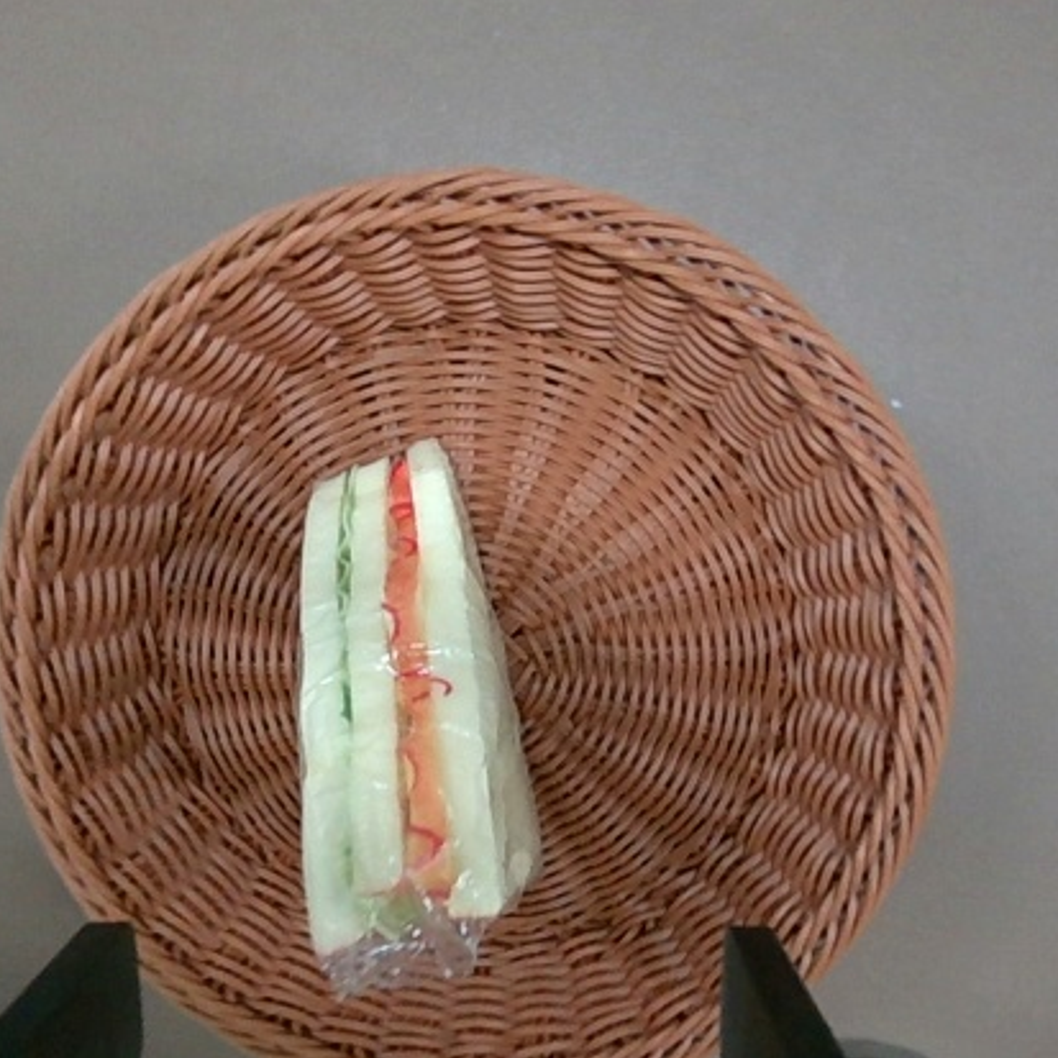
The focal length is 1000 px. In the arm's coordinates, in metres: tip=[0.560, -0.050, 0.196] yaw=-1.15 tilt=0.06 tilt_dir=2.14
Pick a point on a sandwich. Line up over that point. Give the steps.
Sandwich: pixel (411, 713)
Going straight down, the gripper lands at: (481, 768)
Error right in the picture ≈ -0.018 m
Error up in the picture ≈ 0.013 m
Picture right, in the arm's axes = (cos(yaw), sin(yaw)) = (cos(-1.15), sin(-1.15)) = (0.408, -0.913)
Picture up, in the arm's axes = (-sin(yaw), cos(yaw)) = (0.913, 0.408)
Move = error right × picture right + error up × picture up = -0.018 × (0.408, -0.913) + 0.013 × (0.913, 0.408) = (0.005, 0.022) m
New position = tip + move = (0.560, -0.050) + (0.005, 0.022) = (0.565, -0.028) m
Length of the move = √(0.005² + 0.022²) = 0.023 m
Lined up before the move (within 0.02 m)? 0.023 ≥ 0.02, so no
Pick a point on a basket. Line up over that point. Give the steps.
Basket: pixel (762, 534)
Going straight down, the gripper lands at: (481, 768)
Error right in the picture ≈ 0.086 m
Error up in the picture ≈ 0.051 m
Picture right, in the arm's axes = (cos(yaw), sin(yaw)) = (cos(-1.15), sin(-1.15)) = (0.408, -0.913)
Picture up, in the arm's axes = (-sin(yaw), cos(yaw)) = (0.913, 0.408)
Move = error right × picture right + error up × picture up = 0.086 × (0.408, -0.913) + 0.051 × (0.913, 0.408) = (0.082, -0.058) m
New position = tip + move = (0.560, -0.050) + (0.082, -0.058) = (0.642, -0.108) m
Length of the move = √(0.082² + (-0.058)²) = 0.100 m
Lined up before the move (within 0.02 m)? 0.100 ≥ 0.02, so no
